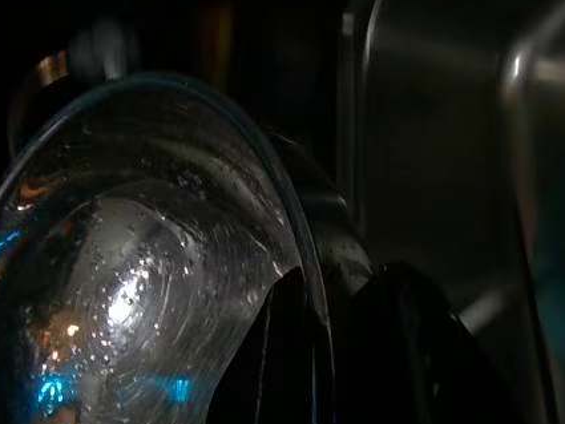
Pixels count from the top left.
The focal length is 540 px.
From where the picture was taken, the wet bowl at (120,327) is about 179 mm away.
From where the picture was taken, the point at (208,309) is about 156 mm away.
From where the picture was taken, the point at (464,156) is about 537 mm away.
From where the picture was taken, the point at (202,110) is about 132 mm away.
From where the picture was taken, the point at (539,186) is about 499 mm away.
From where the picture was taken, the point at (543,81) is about 516 mm away.
